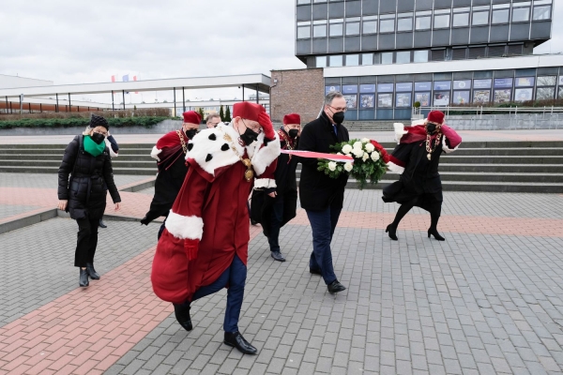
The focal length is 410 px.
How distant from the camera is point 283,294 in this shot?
4.55m

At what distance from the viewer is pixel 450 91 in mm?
31359

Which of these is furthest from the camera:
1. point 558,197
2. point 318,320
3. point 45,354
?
point 558,197

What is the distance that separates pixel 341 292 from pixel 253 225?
3.19 m

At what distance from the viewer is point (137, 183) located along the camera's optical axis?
11.8 metres

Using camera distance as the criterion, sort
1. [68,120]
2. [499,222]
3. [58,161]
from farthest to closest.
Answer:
[68,120] > [58,161] > [499,222]

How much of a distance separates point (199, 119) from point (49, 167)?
12172 mm

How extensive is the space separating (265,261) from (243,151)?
2860 mm

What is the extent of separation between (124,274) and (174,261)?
2479 millimetres

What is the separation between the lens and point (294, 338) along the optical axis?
359cm

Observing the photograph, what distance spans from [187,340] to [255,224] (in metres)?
3.99

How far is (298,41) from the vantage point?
120 feet

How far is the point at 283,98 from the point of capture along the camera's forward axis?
35719 millimetres

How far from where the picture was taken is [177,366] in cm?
318

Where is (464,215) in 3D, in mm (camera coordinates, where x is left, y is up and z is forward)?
(-3719, -561, 8281)

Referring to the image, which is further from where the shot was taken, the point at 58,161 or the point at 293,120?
the point at 58,161

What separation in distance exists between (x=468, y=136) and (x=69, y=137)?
24.3m

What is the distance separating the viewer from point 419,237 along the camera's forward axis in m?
6.71

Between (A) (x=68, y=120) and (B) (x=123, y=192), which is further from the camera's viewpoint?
(A) (x=68, y=120)

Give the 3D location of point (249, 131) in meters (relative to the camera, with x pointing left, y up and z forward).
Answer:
(0.25, 0.43, 3.14)

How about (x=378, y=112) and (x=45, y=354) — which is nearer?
(x=45, y=354)

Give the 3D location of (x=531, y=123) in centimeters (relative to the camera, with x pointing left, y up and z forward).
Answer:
(-1476, 379, 2411)

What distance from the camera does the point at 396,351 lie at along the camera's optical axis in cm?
337
